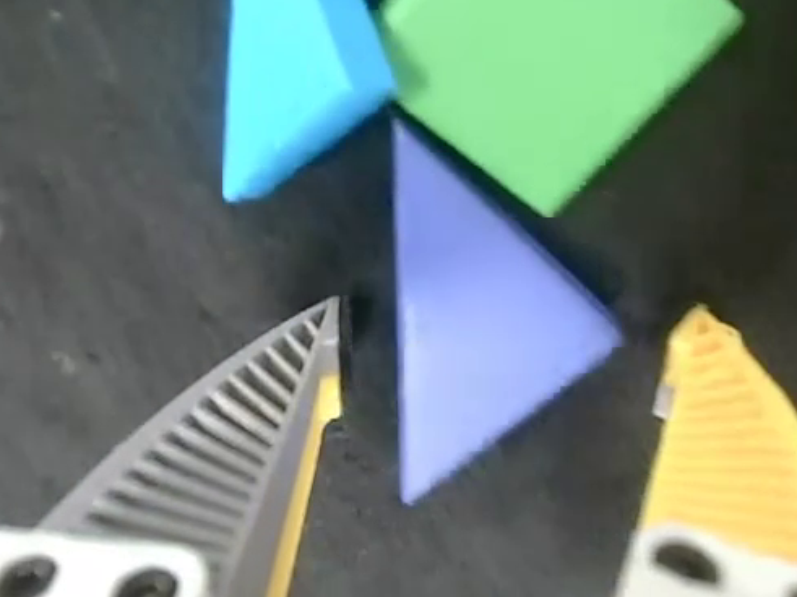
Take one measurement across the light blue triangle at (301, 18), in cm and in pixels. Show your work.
True size ≈ 1.9 cm
Opposite edges: (230, 15), (376, 23)
Size in the image = √((376 - 230)² + (23 - 15)²) = 146 px
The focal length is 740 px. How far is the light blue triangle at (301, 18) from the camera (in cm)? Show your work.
Depth = focal length · true size / size in the image = 740 · 1.9 / 146 = 9.6 cm
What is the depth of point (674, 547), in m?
0.074
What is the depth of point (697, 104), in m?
0.107
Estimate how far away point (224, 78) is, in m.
0.107
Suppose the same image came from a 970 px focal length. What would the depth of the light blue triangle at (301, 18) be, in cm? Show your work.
Depth = focal length · true size / size in the image = 970 · 1.9 / 146 = 12.6 cm
